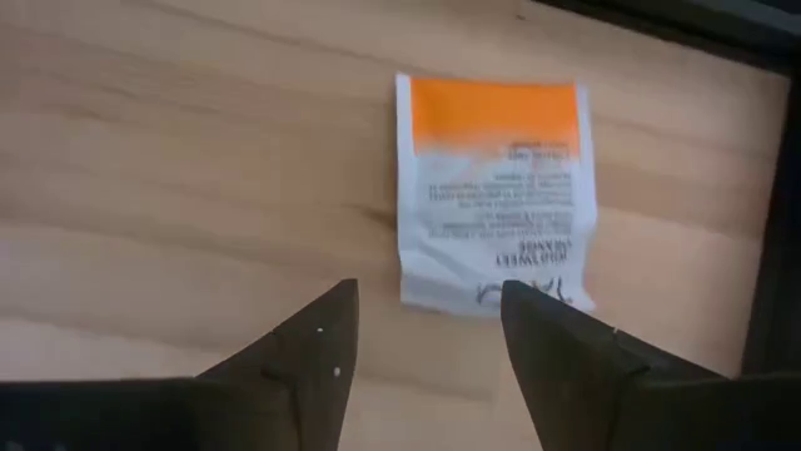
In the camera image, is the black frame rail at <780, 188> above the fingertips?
Yes.
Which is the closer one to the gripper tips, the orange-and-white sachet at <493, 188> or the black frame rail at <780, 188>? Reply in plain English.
The nearer one: the orange-and-white sachet.
